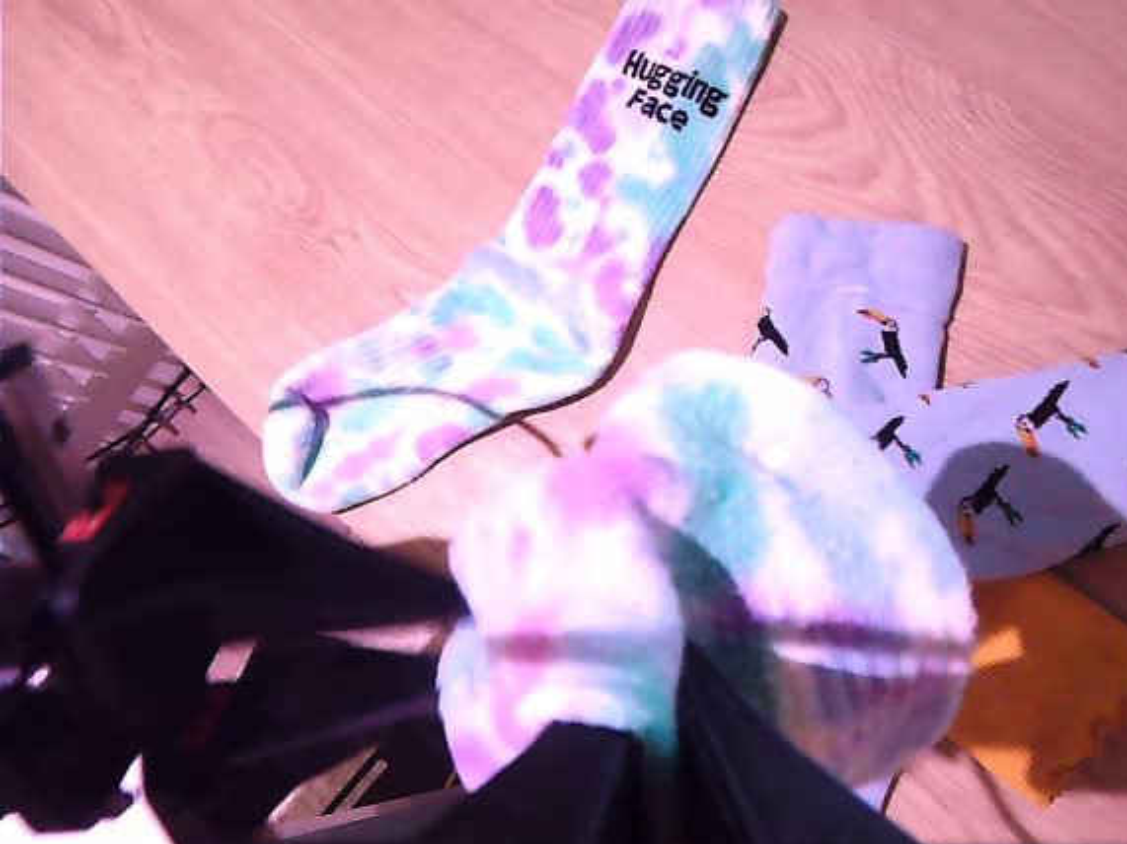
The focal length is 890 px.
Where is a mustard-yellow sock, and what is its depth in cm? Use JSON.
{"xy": [1047, 681], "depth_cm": 33.0}
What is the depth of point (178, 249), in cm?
47.3
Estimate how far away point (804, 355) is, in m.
0.37
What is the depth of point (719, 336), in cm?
39.4
